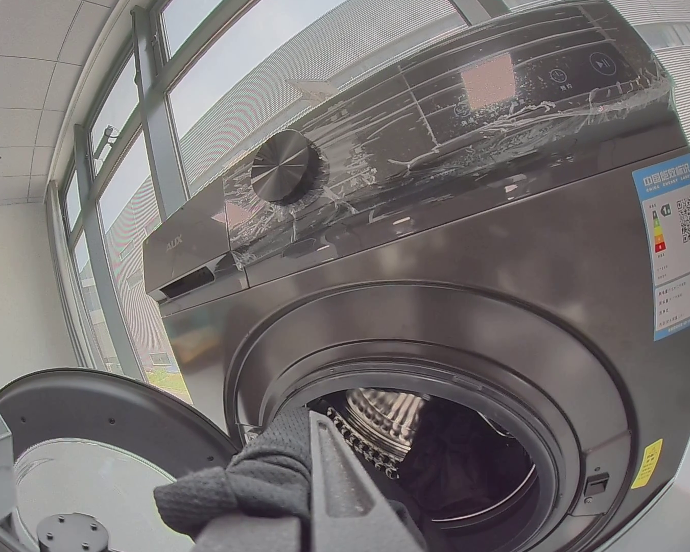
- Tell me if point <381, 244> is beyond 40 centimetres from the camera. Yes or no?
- no
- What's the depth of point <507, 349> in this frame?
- approx. 17.1 centimetres
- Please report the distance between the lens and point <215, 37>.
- approx. 92.6 centimetres
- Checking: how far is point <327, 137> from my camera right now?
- approx. 18.6 centimetres
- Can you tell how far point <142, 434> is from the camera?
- approx. 22.1 centimetres
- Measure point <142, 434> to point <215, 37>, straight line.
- approx. 159.4 centimetres
